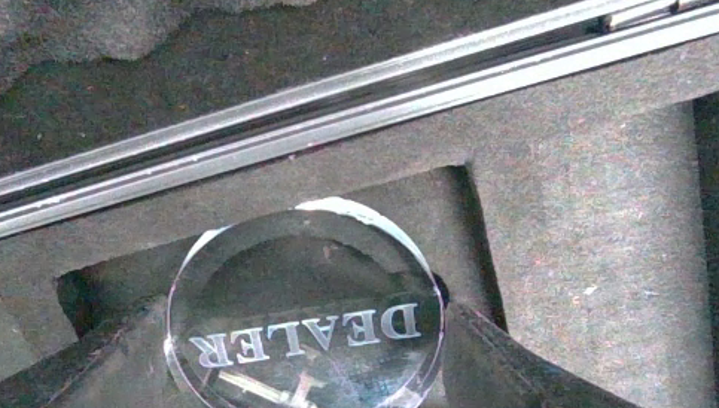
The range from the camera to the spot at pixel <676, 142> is 15 centimetres.
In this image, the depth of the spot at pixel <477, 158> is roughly 13 centimetres.
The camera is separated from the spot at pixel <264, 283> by 14 centimetres.
